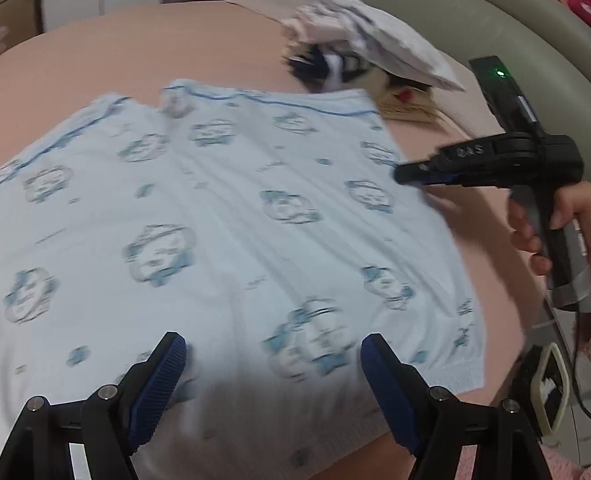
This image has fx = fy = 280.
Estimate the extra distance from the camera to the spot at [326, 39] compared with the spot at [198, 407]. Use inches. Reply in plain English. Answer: Approximately 6.4 in.
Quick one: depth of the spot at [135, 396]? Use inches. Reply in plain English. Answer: About 2.6 in.
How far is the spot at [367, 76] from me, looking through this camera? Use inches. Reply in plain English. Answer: I'd say 12.1 in.
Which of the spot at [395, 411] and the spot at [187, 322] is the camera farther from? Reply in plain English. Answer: I think the spot at [187, 322].
